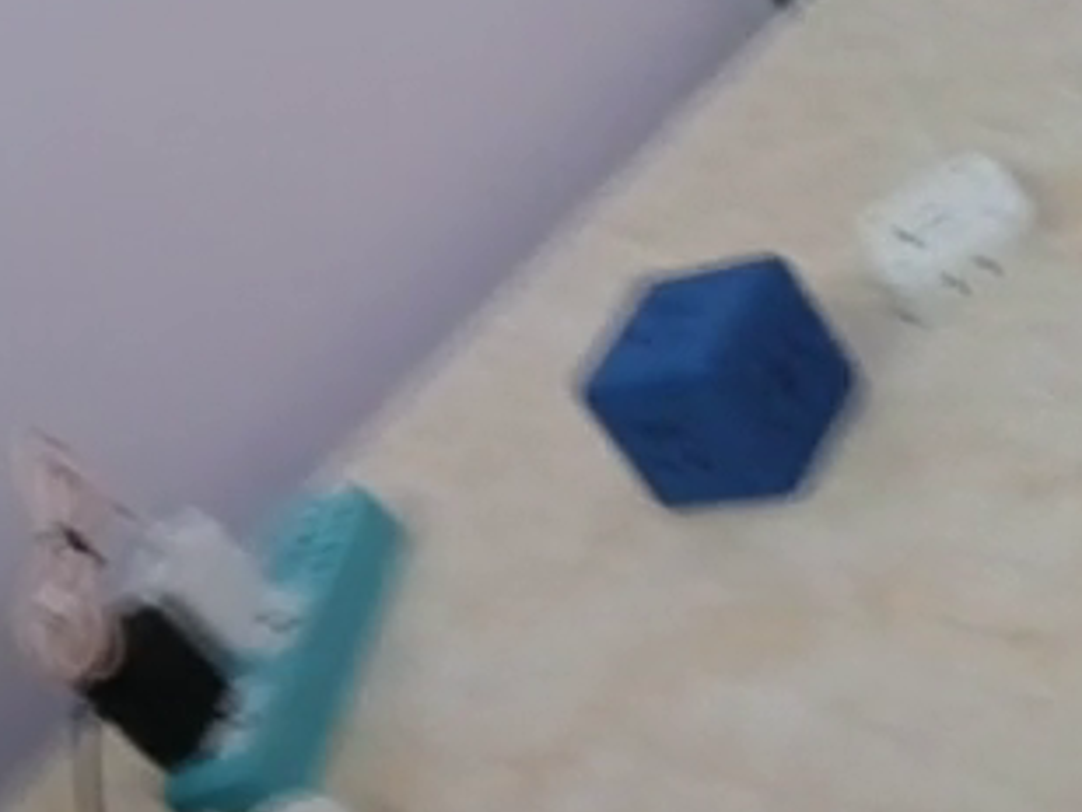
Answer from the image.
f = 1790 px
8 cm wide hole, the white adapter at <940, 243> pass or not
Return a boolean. True
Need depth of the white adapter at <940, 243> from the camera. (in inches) 23.5 in.
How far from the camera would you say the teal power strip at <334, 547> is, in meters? 0.681 m.
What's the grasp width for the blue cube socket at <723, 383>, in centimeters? 7.7 cm.
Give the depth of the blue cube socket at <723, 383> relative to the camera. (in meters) 0.546 m.
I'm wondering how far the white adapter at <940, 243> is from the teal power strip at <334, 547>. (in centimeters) 25.0 cm.
